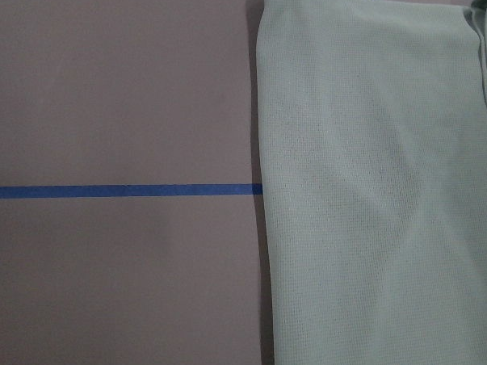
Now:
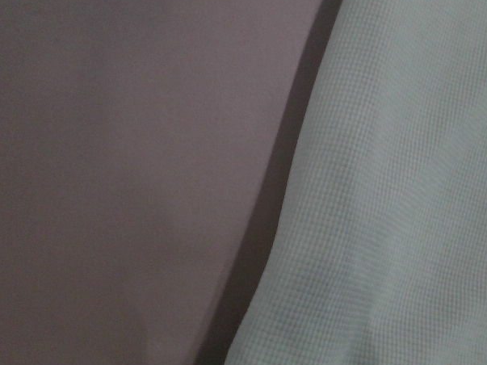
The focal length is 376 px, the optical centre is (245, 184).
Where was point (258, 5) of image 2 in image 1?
[225, 339]
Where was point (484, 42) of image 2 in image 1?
[363, 291]
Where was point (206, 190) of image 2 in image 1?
out of view
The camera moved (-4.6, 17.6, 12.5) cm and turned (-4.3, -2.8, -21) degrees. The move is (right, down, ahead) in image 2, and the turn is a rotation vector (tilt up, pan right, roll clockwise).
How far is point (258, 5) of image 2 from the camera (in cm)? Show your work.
In image 1: (225, 339)
Lens distortion: small
Without the rotation = (225, 339) rotated by (4.3, 2.8, 21) degrees = (196, 293)
Shift in y = 293 - 5 = 288 px
Pixels from centre = 293 - 184 = 109 px
Depth = (focal length · move down - pixels from centre · move ahead) / shift = (376 · 17.6 - 109 · 12.5) / 288 = (6617.6 - 1362.5) / 288 = 5255.1 / 288 = 18.2 cm
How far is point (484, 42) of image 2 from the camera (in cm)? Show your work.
In image 1: (363, 291)
Lens distortion: small
Without the rotation = (363, 291) rotated by (4.3, 2.8, 21) degrees = (339, 301)
Shift in y = 301 - 42 = 259 px
Pixels from centre = 301 - 184 = 117 px
Depth = (focal length · move down - pixels from centre · move ahead) / shift = (376 · 17.6 - 117 · 12.5) / 259 = (6617.6 - 1462.5) / 259 = 5155.1 / 259 = 19.9 cm
